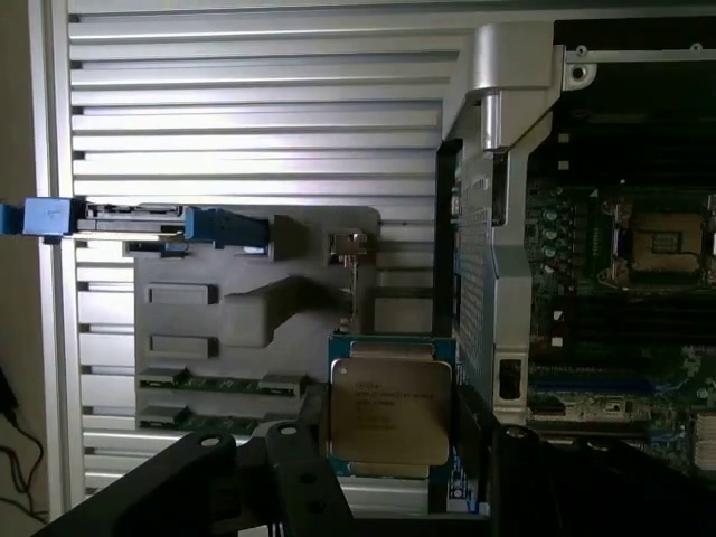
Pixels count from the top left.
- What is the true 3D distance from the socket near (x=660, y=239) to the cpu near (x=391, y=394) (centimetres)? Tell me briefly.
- Around 31.2 centimeters, point to point.
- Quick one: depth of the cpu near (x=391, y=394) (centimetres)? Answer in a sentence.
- It's roughly 13.8 centimeters from the lens.
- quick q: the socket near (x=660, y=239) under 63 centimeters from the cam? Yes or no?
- yes
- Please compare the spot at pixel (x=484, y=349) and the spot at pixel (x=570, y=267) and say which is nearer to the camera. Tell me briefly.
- the spot at pixel (x=484, y=349)
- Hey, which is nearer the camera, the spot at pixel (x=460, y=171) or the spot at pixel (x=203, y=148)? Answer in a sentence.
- It looks like the spot at pixel (x=460, y=171) is nearer.
